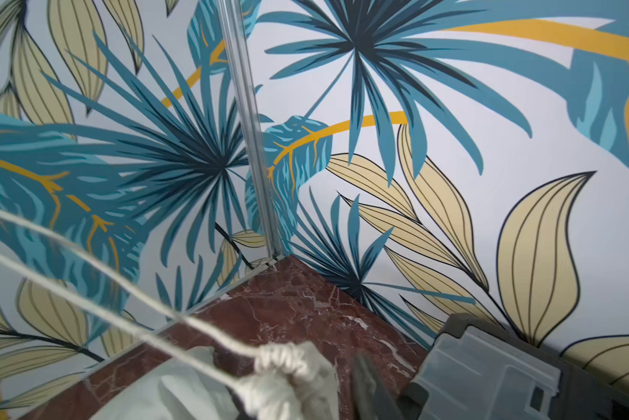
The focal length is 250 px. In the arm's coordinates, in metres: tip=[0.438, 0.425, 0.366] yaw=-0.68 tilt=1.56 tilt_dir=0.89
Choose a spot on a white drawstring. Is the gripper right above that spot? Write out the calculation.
White drawstring: pixel (279, 394)
Where the gripper would land: (319, 367)
Error right in the picture ≈ -0.012 m
Error up in the picture ≈ -0.016 m
Picture right, in the arm's axes = (cos(yaw), sin(yaw)) = (cos(-0.68), sin(-0.68)) = (0.778, -0.629)
Picture up, in the arm's axes = (-sin(yaw), cos(yaw)) = (0.629, 0.778)
Move = error right × picture right + error up × picture up = -0.012 × (0.778, -0.629) + (-0.016) × (0.629, 0.778) = (-0.019, -0.005) m
Goal = tip + move = (0.438, 0.425) + (-0.019, -0.005) = (0.419, 0.420) m
Distance to move = √((-0.019)² + (-0.005)²) = 0.01965 m
Lined up (within 0.02 m)? 0.01965 < 0.02, so yes
